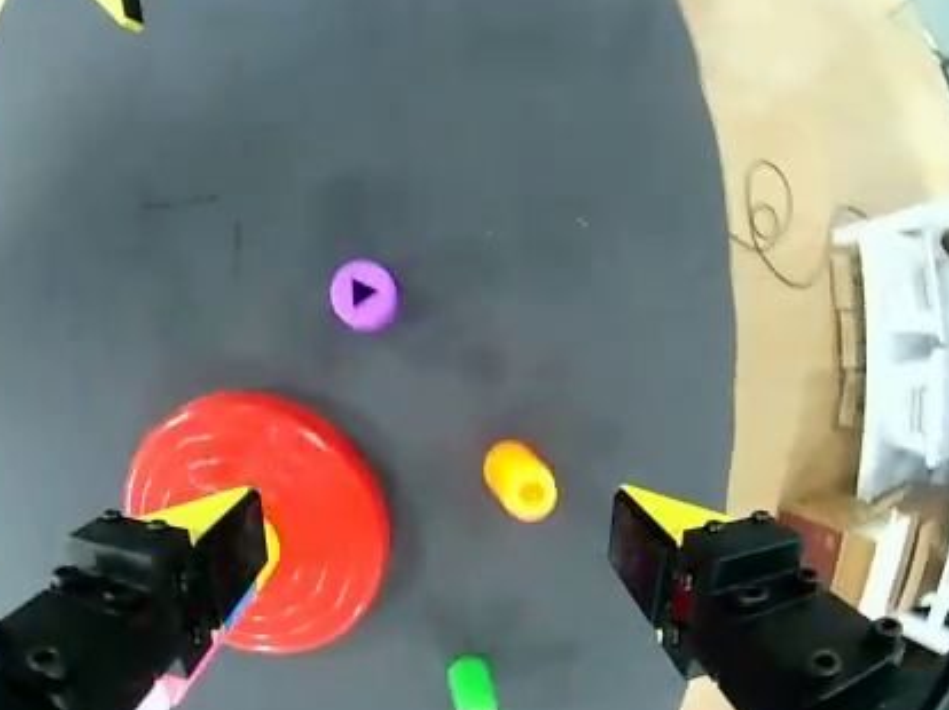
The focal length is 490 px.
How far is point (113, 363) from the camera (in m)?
0.263
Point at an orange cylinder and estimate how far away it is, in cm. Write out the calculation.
Location: (514, 472)
Endpoints: (500, 501), (540, 460)
Apparent size = sqrt((540 - 500)**2 + (501 - 460)**2) = 57 px
Actual size ~ 3.0 cm
Depth = focal length * actual size / apparent size = 490 * 3.0 / 57 = 25.8 cm
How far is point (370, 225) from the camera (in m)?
0.282
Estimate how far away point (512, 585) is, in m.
0.283
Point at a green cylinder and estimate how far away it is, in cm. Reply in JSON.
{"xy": [473, 695], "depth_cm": 24.0}
